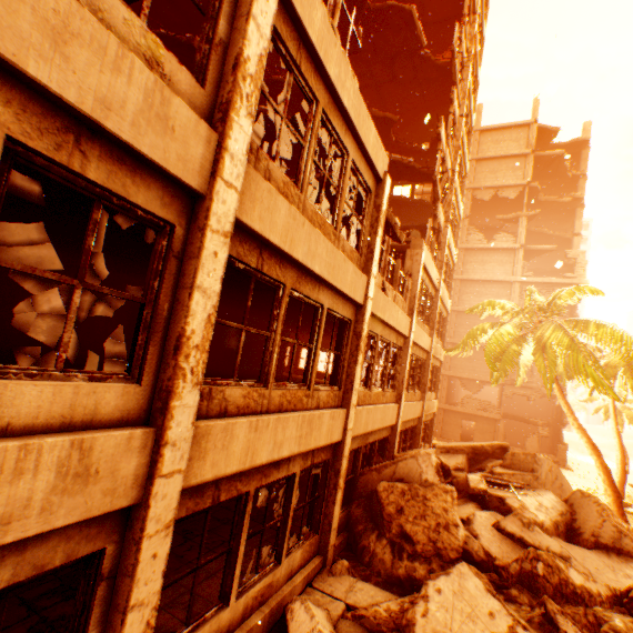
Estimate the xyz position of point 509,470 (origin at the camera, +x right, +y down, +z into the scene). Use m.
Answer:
(6.25, 5.01, 11.38)

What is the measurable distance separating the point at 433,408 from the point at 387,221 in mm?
13515

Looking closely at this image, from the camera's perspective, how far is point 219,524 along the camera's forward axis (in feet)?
25.8

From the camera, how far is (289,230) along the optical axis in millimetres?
5073

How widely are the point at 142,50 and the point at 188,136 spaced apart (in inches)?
26.9

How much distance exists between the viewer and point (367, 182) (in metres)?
7.93

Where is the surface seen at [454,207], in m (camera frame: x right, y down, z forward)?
(7.85, -6.18, 20.45)

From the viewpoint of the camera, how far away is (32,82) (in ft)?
7.67

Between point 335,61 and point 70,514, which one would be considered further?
point 335,61

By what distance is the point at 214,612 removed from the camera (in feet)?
15.0

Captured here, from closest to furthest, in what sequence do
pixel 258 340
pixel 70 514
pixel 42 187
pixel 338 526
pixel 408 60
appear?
pixel 70 514 → pixel 42 187 → pixel 338 526 → pixel 258 340 → pixel 408 60

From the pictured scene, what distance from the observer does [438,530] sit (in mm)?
7476

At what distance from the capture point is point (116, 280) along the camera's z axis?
35.6ft

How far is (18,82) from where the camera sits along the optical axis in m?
2.33

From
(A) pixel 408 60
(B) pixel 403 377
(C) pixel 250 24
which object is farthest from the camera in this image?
(A) pixel 408 60

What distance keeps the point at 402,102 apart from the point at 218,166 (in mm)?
22948

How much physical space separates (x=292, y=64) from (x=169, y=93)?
269 cm

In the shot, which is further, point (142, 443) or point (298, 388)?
point (298, 388)

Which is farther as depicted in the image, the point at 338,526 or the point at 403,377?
the point at 403,377

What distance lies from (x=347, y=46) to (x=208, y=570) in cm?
979

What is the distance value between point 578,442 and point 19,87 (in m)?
74.5

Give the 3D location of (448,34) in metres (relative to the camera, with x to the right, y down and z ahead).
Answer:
(7.52, -16.05, 20.93)

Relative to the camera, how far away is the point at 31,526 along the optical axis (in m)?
2.44
